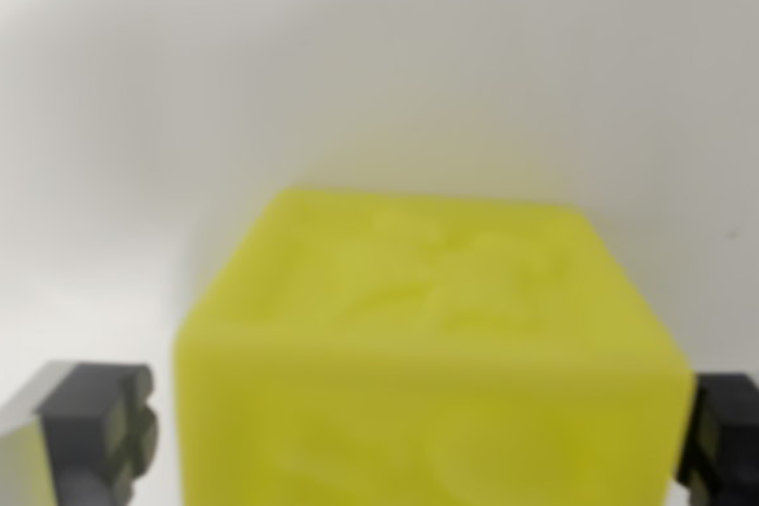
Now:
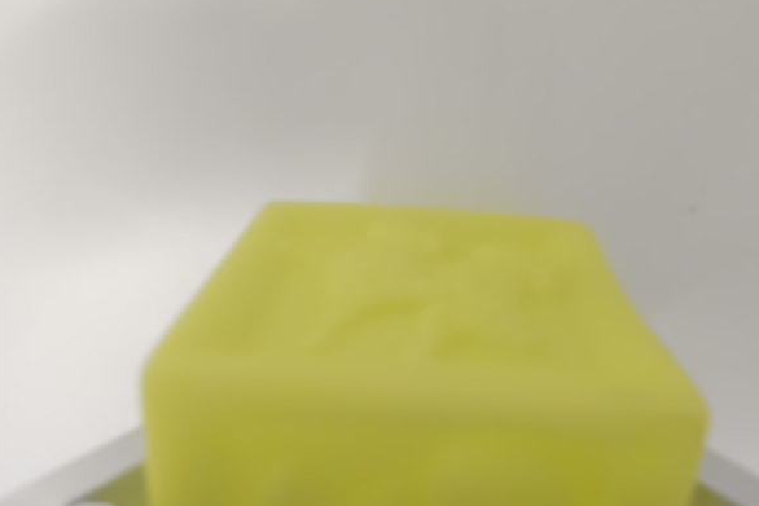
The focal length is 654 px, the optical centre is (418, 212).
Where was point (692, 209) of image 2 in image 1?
[732, 232]
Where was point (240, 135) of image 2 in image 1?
[214, 149]
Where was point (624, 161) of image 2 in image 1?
[655, 178]
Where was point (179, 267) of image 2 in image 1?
[146, 298]
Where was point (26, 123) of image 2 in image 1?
out of view
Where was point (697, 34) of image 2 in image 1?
[741, 33]
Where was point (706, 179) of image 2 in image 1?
[748, 198]
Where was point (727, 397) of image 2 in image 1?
out of view
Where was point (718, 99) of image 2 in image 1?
out of view
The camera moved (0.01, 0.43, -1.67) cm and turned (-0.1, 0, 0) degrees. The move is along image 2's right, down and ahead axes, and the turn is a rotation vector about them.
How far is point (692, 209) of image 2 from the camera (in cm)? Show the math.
In image 1: (732, 232)
Lens distortion: small
With the camera's turn undone = (732, 232) rotated by (0.1, 0, 0) degrees = (732, 231)
Disparity in x = 732 - 692 = 40 px
Pixels from centre = 732 - 418 = 314 px
Depth = (focal length * move right - pixels from centre * move ahead) / disparity = (654 * 0.01 - 314 * (-1.67)) / 40 = (6.54 - (-524.38)) / 40 = 530.92 / 40 = 13.3 cm
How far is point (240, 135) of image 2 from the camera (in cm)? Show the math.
In image 1: (214, 149)
Lens distortion: small
With the camera's turn undone = (214, 149) rotated by (0.1, 0, 0) degrees = (214, 148)
Disparity in x = 214 - 240 = -26 px
Pixels from centre = 214 - 418 = -204 px
Depth = (focal length * move right - pixels from centre * move ahead) / disparity = (654 * 0.01 - (-204) * (-1.67)) / (-26) = (6.54 - 340.68) / (-26) = -334.14 / (-26) = 12.9 cm
